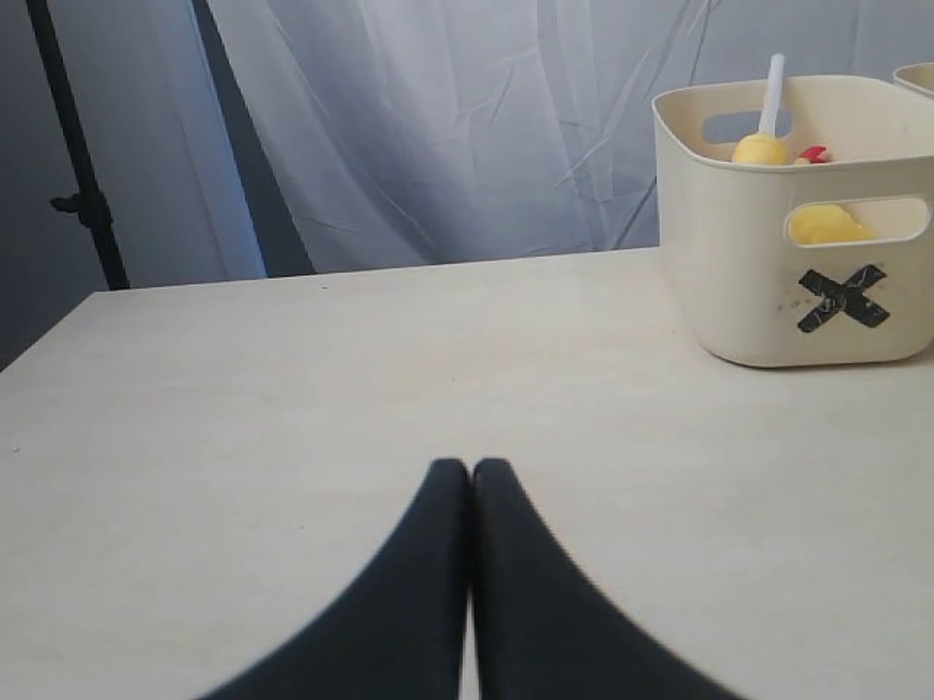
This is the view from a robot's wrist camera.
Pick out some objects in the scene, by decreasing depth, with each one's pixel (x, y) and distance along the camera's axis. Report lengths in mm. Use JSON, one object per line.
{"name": "black metal pole", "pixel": [89, 204], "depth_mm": 789}
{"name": "red object", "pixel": [817, 155], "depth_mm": 613}
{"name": "yellow object", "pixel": [761, 148], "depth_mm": 566}
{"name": "yellow object", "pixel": [820, 223], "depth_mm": 502}
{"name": "beige plastic bin", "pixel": [749, 295], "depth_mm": 455}

